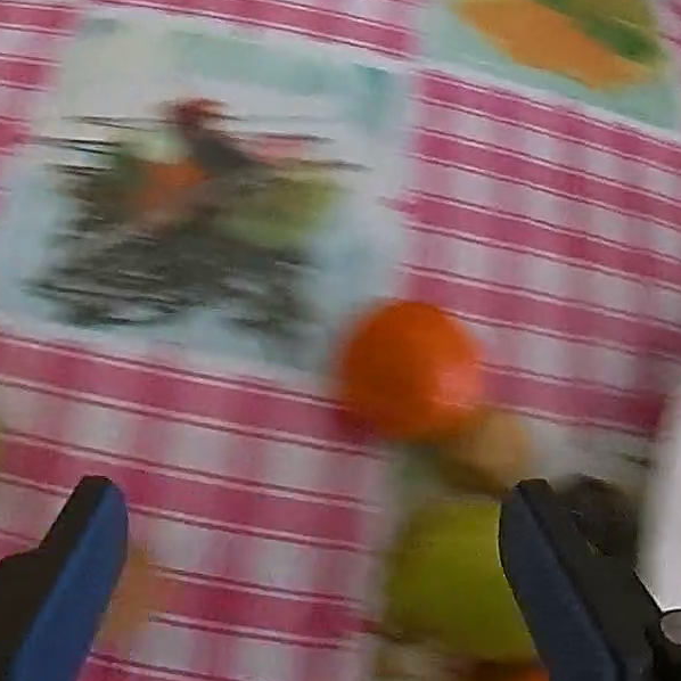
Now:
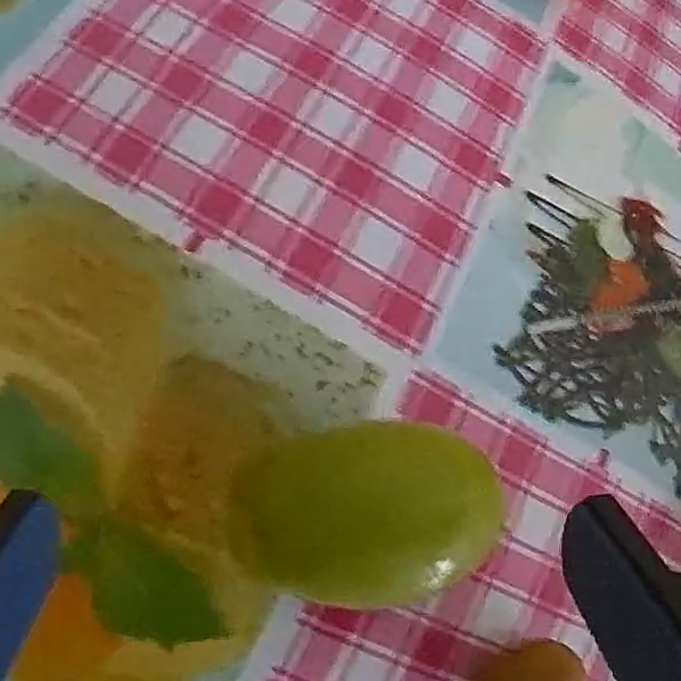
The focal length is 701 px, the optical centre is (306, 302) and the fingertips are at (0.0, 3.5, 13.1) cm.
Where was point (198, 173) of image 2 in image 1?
out of view
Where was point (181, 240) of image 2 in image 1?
out of view
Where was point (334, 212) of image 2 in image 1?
out of view
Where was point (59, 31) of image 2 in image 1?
out of view
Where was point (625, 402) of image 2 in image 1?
[191, 290]
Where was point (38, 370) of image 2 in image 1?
out of view
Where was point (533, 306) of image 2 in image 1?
[74, 235]
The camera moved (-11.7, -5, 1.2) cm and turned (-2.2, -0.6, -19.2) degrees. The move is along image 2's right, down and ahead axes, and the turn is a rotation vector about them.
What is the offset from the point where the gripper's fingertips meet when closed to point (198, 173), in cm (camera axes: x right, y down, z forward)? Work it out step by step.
In image 1: out of view, so can't triangulate
Depth ≈ 16.8 cm
Right of the camera = (x − centre x) × depth ÷ focal length = (198 − 306) × 16.8 ÷ 701 = -2.6 cm
Down from the camera = (y − centre y) × depth ÷ focal length = (173 − 302) × 16.8 ÷ 701 = -3.1 cm
From the fingertips = (right, down, depth) − fingertips = (-2.6, -3.1, 16.8) − (0.0, 3.5, 13.1) = (-2.6, -6.6, 3.7) cm
Between the fingers? no
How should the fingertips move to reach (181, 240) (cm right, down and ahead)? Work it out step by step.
In image 1: out of view, so can't triangulate
Depth ≈ 16.2 cm
Right of the camera = (x − centre x) × depth ÷ focal length = (181 − 306) × 16.2 ÷ 701 = -2.9 cm
Down from the camera = (y − centre y) × depth ÷ focal length = (240 − 302) × 16.2 ÷ 701 = -1.4 cm
From the fingertips = (right, down, depth) − fingertips = (-2.9, -1.4, 16.2) − (0.0, 3.5, 13.1) = (-2.9, -4.9, 3.1) cm
Between the fingers? no
